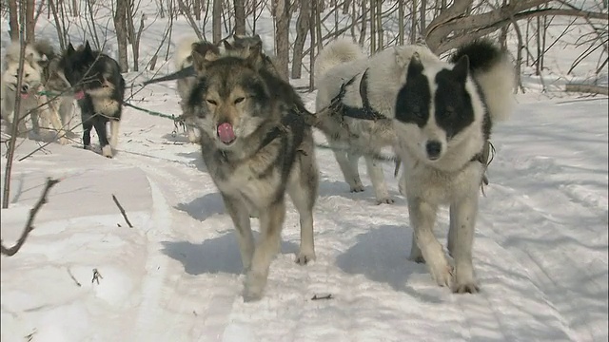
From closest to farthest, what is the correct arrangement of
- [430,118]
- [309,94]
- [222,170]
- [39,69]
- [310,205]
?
[430,118]
[222,170]
[310,205]
[39,69]
[309,94]

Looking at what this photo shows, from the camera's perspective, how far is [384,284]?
3801 mm

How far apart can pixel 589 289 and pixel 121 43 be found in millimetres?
4230

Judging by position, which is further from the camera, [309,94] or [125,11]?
[309,94]

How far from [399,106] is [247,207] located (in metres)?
1.20

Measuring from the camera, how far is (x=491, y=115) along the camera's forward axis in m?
3.40

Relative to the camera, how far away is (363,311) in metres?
3.40

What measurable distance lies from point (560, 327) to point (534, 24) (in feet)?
43.0

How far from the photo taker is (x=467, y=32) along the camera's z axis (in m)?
5.61

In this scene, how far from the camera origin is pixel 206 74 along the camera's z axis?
3703 mm

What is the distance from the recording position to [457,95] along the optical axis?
128 inches

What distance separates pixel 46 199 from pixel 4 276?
1.92 ft

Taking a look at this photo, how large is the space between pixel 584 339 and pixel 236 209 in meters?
2.34

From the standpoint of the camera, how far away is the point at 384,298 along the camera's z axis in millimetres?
3559

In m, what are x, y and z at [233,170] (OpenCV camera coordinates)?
(-0.43, 0.00, 3.72)

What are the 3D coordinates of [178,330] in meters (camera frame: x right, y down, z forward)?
(-0.64, 0.81, 3.10)

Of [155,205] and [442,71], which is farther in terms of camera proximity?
[155,205]

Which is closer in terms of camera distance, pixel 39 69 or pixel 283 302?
pixel 283 302

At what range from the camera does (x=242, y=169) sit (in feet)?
12.2

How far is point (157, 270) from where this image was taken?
3.78 meters

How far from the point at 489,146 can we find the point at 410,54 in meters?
1.73

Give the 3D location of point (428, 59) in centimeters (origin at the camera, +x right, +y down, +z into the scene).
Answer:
(97, -88, 478)

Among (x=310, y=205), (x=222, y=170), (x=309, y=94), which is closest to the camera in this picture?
(x=222, y=170)
